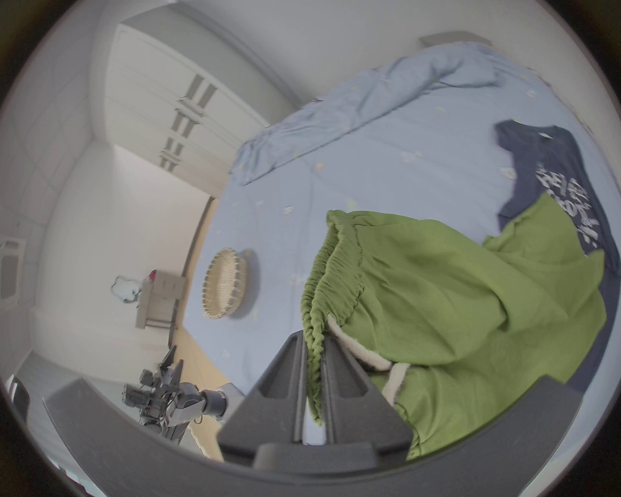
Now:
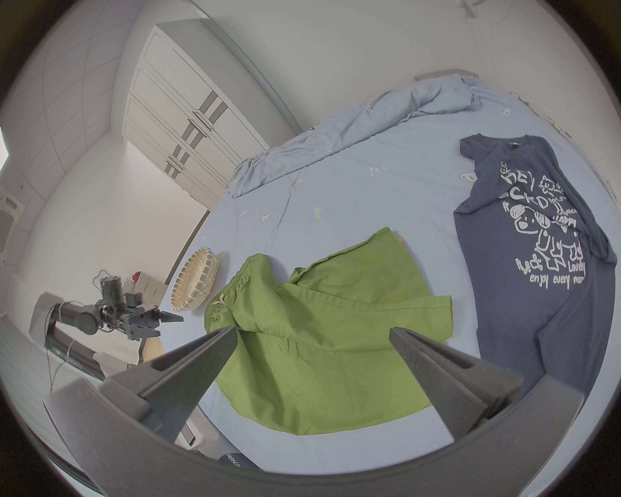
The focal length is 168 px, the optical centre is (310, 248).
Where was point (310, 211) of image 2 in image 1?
[342, 204]
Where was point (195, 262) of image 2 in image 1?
[219, 263]
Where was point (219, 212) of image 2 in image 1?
[229, 202]
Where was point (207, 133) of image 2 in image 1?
[198, 119]
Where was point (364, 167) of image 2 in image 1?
[394, 150]
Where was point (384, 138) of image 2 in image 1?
[408, 114]
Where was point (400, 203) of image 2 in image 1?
[442, 199]
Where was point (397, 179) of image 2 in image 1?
[435, 169]
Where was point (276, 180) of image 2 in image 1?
[288, 164]
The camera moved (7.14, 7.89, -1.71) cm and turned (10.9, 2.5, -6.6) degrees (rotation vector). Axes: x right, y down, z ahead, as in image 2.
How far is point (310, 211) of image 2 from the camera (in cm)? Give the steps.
Match in image 1: (342, 204)
Lens distortion: small
Corrected for the turn = (342, 204) rotated by (-10.9, -2.5, 6.6) degrees = (337, 240)
Disparity in y = 240 - 211 = 29 px
Pixels from centre = 240 - 248 = -8 px
Depth = (focal length × move down - pixels from centre × move ahead) / disparity = (168 × 7.89 - (-8) × (-1.71)) / 29 = (1325.52 - 13.68) / 29 = 1311.84 / 29 = 45.2 cm
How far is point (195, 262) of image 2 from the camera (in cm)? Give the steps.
Match in image 1: (219, 263)
Lens distortion: too large to triangulate
Depth by eye ≈ 65.4 cm
